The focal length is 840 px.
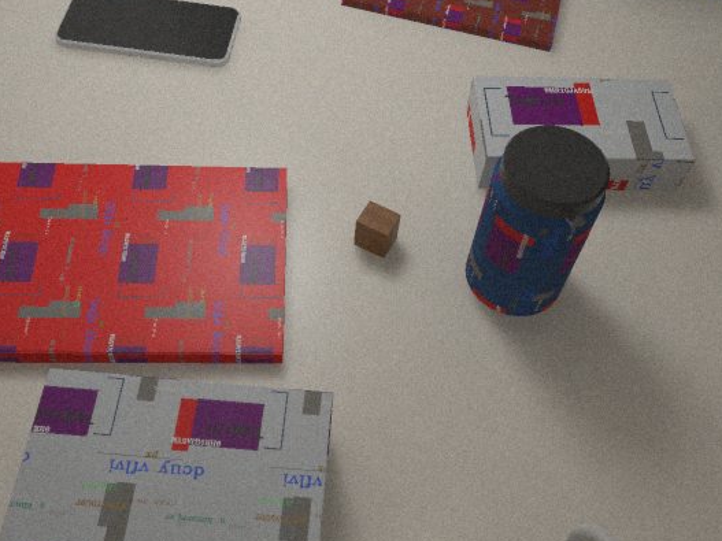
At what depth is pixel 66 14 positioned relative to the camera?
745 mm

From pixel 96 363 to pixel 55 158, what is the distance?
7.45 inches

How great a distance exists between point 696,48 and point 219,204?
47.2 centimetres

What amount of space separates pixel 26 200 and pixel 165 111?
13.9 centimetres

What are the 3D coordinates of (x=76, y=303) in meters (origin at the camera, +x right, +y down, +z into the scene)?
(-0.194, 0.023, 0.576)

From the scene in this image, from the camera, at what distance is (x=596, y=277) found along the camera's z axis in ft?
2.080

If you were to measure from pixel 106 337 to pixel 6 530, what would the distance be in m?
0.153

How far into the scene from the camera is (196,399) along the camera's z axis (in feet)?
1.610

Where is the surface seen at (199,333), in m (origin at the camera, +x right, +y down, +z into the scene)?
(-0.109, 0.043, 0.570)

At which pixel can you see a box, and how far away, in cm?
[589,108], 67.9 cm

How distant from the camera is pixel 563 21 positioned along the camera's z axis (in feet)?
2.613

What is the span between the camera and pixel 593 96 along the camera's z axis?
0.688 meters

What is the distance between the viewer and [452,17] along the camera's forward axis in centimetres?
77.5

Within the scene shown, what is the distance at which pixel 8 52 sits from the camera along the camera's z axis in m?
0.725

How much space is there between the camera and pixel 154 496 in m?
0.457
